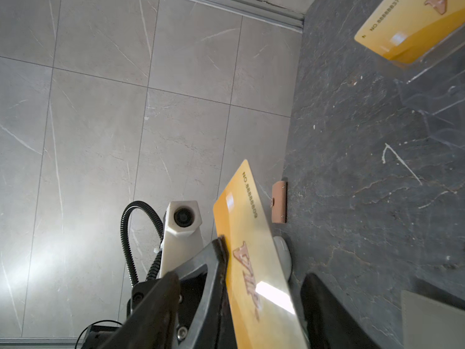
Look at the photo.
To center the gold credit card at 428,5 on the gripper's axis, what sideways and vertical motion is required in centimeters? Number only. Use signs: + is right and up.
[+12, +11]
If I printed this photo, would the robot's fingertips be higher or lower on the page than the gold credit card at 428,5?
lower
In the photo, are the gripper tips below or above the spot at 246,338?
above
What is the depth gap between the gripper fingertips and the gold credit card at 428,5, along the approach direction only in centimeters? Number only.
11
